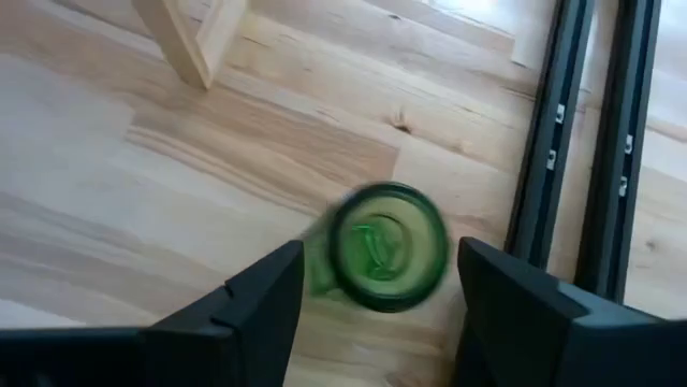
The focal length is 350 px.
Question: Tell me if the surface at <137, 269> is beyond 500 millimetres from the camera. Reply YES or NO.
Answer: NO.

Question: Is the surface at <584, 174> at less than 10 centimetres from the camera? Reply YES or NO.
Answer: NO.

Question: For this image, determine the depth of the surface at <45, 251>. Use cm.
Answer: 19.8 centimetres.

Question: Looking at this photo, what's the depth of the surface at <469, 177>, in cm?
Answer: 24.6 centimetres.

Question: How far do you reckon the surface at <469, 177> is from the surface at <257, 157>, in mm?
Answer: 147 millimetres.

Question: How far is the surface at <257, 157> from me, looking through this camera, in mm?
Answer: 227 millimetres.

